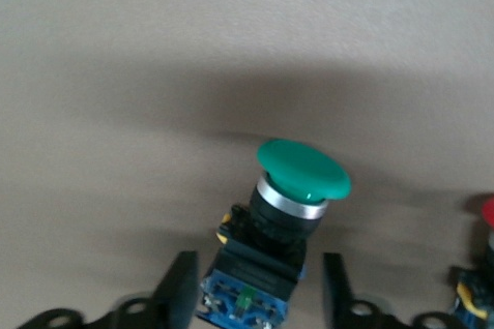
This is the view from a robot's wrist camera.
Roughly how long would you say the green-capped button at (302, 174) is? Roughly is fine. 4 cm.
Estimate the camera's range to the green-capped button at (302, 174). Roughly is fine. 15 cm.
